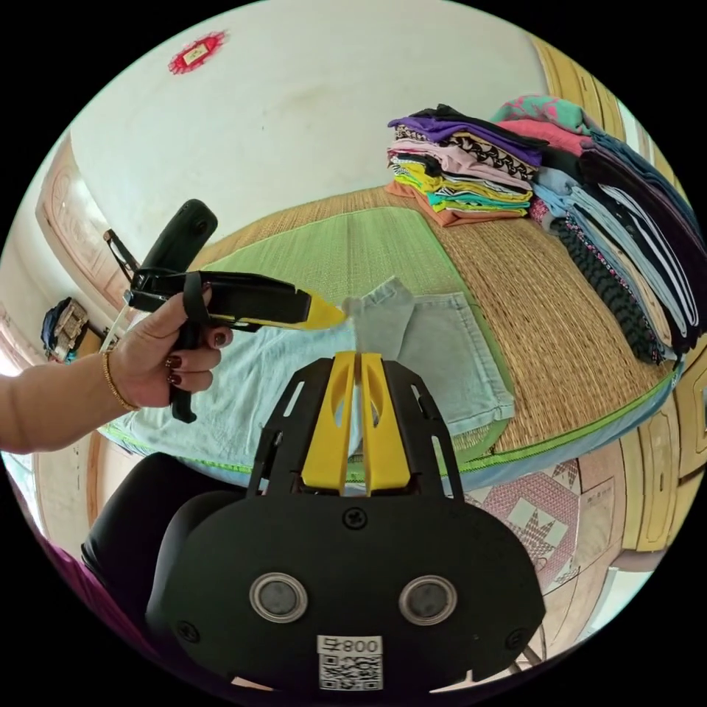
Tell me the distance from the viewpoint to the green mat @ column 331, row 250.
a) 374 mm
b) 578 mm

b

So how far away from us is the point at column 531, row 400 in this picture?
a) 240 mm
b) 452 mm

a

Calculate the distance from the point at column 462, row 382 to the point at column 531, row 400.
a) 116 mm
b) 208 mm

a

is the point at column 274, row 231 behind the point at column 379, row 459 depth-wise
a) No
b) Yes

b

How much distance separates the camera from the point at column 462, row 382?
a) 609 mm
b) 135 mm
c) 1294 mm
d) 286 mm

d

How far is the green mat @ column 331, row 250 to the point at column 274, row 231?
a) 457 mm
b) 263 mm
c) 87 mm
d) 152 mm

a

